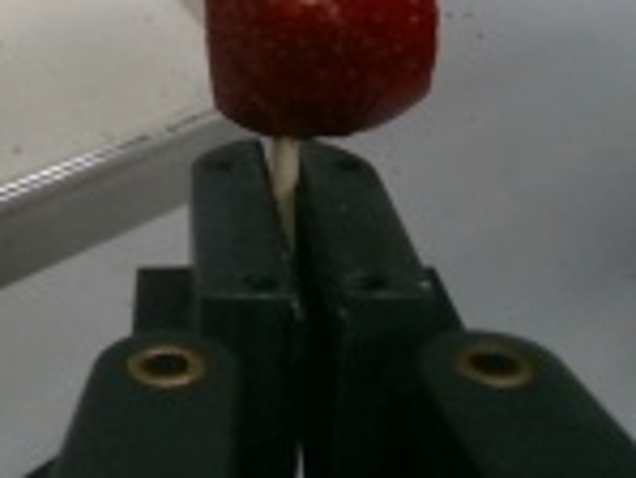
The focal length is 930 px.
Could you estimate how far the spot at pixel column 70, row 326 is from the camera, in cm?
14.5 cm.
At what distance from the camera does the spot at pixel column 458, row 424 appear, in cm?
6.6 cm.
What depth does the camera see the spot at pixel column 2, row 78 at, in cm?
16.2 cm.
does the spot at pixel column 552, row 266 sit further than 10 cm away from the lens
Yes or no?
Yes.
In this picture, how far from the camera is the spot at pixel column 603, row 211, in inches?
8.3 in.
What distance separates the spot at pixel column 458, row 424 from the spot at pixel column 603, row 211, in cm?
15.5 cm.
